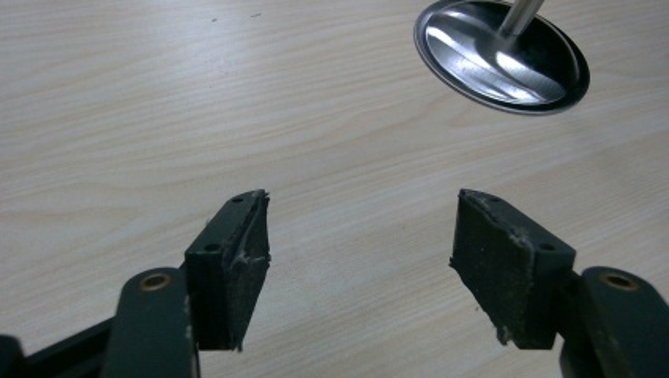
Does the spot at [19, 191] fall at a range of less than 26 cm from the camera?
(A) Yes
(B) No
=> (A) Yes
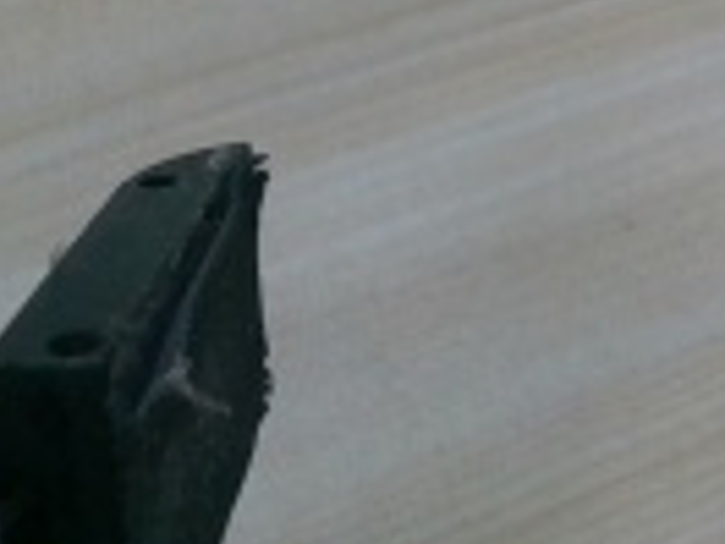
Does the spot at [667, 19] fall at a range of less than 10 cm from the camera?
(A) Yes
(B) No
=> (B) No
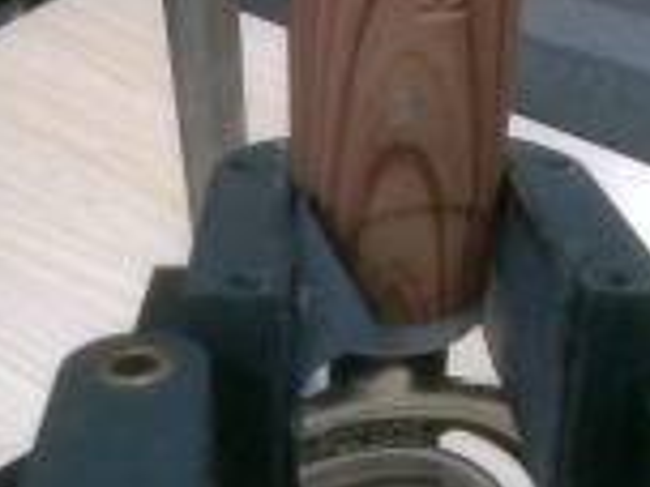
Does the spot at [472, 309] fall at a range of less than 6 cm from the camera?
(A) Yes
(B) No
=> (B) No
